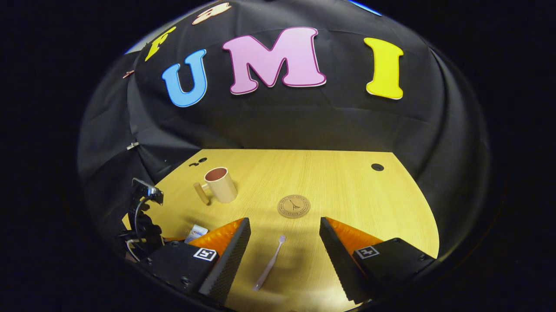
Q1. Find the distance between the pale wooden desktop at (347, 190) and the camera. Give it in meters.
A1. roughly 0.389 metres

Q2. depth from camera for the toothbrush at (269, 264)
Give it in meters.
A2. roughly 0.214 metres

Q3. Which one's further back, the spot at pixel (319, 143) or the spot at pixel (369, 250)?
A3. the spot at pixel (319, 143)

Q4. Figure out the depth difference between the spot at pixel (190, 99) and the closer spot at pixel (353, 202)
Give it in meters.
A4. roughly 0.180 metres

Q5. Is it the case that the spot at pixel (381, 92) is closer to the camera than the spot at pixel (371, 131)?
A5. yes

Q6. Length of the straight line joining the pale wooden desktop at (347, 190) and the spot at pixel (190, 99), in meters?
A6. roughly 0.782 metres

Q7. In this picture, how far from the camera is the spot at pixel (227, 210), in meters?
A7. roughly 0.374 metres

